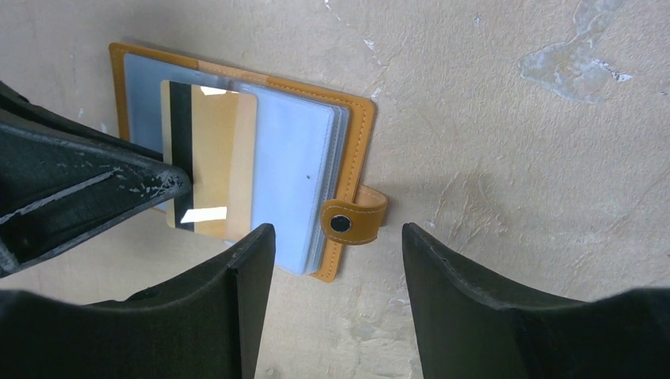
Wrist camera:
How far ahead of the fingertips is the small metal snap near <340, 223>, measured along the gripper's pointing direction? The small metal snap near <340, 223>: 14 millimeters.
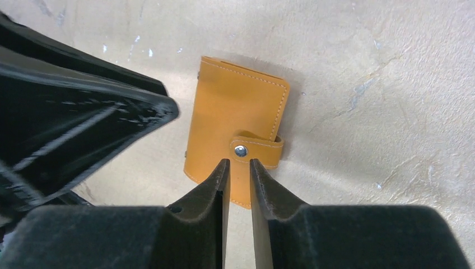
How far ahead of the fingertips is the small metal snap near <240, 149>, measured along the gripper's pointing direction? The small metal snap near <240, 149>: 22 millimeters.
